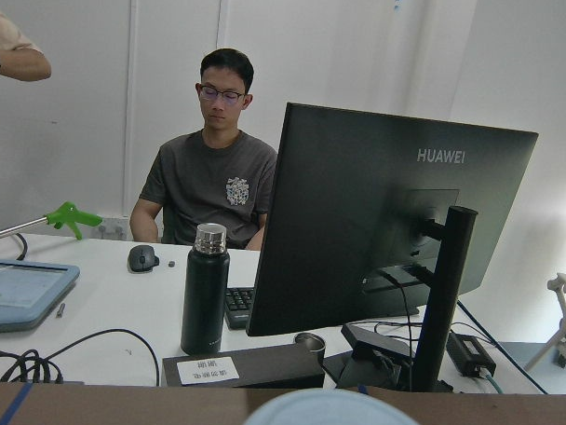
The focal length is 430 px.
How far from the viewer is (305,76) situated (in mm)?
2293

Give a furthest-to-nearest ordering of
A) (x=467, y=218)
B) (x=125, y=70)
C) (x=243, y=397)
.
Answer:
(x=125, y=70) → (x=467, y=218) → (x=243, y=397)

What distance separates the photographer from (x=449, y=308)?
0.619 m

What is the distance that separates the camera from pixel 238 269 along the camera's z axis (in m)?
1.087

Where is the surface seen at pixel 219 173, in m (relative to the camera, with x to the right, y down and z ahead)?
(-0.226, -0.137, 1.530)

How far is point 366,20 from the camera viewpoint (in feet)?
7.377

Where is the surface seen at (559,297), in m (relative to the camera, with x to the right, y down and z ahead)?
(1.120, 0.346, 1.738)

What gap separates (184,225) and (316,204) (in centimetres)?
106.4

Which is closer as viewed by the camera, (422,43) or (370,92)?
(422,43)

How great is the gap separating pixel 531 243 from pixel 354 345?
1.638 meters

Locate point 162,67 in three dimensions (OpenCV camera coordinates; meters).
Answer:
(-0.608, -0.730, 2.173)

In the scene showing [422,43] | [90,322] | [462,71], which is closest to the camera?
[90,322]

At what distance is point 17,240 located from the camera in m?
1.072

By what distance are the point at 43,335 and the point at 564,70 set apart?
2.037 m

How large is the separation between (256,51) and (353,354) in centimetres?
184.9

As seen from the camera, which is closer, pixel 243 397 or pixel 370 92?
pixel 243 397

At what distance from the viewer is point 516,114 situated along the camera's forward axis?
5.858 feet

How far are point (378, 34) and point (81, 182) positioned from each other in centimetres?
175.4

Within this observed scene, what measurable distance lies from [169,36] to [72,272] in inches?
62.80

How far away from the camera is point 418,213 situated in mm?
641

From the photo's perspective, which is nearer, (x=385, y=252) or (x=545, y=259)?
(x=385, y=252)

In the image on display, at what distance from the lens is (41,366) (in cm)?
61.5

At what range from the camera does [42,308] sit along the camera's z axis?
0.764 metres
